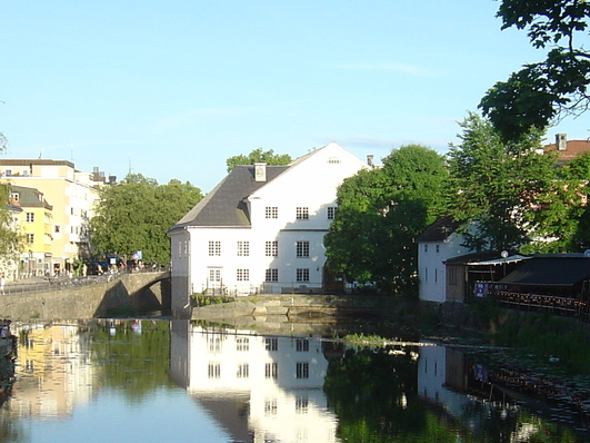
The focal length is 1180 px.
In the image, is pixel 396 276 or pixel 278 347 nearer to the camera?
pixel 278 347

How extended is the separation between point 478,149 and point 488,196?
213 cm

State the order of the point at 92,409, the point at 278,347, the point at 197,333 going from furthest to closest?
the point at 197,333
the point at 278,347
the point at 92,409

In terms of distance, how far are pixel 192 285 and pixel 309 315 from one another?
1307cm

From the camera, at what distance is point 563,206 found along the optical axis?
160ft

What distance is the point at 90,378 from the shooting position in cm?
3336

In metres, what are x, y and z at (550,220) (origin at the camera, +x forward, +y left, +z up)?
(48.52, -10.42, 0.01)

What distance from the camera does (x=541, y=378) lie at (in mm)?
32520

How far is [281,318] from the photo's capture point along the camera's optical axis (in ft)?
214

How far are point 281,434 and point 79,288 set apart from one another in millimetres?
47351

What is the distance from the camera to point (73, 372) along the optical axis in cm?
3515

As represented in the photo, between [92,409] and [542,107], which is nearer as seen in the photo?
[542,107]

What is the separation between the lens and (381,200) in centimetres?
6835

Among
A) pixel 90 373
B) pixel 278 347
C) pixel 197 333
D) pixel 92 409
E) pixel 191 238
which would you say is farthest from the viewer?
pixel 191 238

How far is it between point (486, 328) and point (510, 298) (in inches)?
69.0

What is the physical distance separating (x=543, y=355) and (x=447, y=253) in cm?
2018

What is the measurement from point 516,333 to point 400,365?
23.2 ft

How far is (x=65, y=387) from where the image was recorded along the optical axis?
1209 inches

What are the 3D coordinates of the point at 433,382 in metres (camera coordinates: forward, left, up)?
(33.32, -3.92, -4.54)

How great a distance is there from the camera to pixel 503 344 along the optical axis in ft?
147

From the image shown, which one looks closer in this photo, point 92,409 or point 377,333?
point 92,409

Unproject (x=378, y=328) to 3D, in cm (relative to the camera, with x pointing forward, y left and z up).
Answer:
(5929, -418, -540)

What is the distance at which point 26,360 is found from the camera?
3918 centimetres
